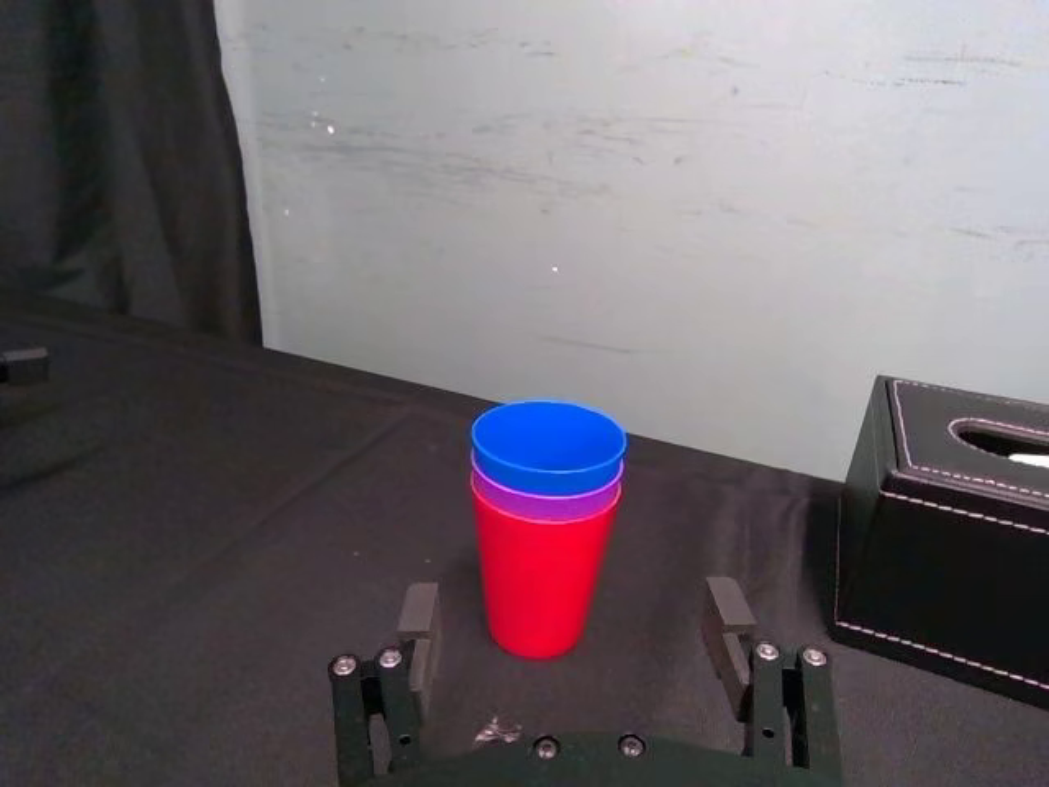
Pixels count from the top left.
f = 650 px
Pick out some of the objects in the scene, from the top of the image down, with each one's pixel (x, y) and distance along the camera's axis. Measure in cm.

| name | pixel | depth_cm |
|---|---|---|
| blue cup | [533, 446] | 29.8 |
| purple cup | [518, 504] | 25.3 |
| black leather tissue box | [943, 545] | 27.0 |
| red cup | [540, 577] | 27.1 |

